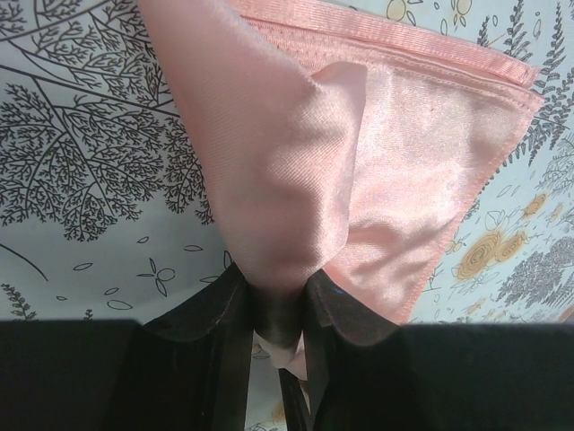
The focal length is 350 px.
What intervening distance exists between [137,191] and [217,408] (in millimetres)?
73

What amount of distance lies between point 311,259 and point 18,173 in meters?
0.09

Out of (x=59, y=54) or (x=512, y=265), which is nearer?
(x=59, y=54)

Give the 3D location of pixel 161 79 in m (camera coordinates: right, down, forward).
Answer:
(-0.034, -0.040, 0.100)

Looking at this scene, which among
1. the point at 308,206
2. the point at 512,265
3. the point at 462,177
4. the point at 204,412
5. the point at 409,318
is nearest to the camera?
the point at 204,412

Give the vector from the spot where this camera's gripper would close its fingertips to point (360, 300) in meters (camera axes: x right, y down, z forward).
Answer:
(0.049, 0.030, 0.060)

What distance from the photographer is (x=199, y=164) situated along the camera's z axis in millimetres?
119

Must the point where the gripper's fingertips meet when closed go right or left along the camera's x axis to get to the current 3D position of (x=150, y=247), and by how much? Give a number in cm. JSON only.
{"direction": "left", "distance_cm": 4.6}

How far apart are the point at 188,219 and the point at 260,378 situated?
0.414ft

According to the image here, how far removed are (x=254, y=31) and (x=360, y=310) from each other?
84mm

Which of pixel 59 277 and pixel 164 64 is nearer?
pixel 164 64

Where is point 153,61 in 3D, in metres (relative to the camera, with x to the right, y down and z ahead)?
(-0.035, -0.044, 0.097)

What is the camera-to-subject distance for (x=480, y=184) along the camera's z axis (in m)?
0.21

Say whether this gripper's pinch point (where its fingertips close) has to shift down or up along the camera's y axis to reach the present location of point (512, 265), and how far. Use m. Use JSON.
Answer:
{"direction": "down", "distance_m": 0.022}

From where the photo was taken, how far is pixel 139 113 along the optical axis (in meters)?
0.10

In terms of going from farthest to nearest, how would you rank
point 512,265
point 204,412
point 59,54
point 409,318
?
point 512,265 → point 409,318 → point 59,54 → point 204,412

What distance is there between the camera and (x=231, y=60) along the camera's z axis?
98mm

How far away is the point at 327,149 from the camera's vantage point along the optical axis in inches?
4.38

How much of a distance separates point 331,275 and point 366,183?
0.171 feet

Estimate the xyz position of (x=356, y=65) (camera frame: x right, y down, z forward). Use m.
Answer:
(0.028, -0.055, 0.127)

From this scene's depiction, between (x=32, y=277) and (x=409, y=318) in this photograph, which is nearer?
(x=32, y=277)

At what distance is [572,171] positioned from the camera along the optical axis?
0.840 feet

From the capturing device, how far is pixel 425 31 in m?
0.13

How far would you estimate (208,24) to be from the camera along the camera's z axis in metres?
0.09

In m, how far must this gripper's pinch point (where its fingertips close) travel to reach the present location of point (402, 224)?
0.08

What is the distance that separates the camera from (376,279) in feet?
0.68
